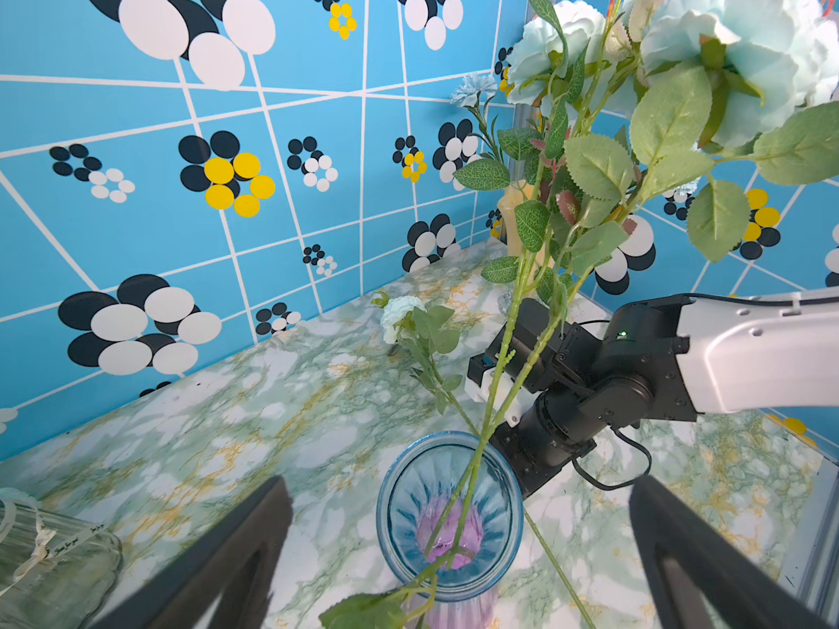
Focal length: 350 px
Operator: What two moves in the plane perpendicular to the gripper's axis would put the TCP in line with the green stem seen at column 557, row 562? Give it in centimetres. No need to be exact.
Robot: right by 12 cm; down by 36 cm
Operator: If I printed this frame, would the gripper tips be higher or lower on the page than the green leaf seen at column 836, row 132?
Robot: lower
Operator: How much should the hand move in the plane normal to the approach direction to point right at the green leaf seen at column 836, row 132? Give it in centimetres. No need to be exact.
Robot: right by 17 cm; up by 8 cm
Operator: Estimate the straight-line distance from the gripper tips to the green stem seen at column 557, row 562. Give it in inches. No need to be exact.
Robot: 16 in
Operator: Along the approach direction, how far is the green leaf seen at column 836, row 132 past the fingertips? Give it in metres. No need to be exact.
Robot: 0.11 m
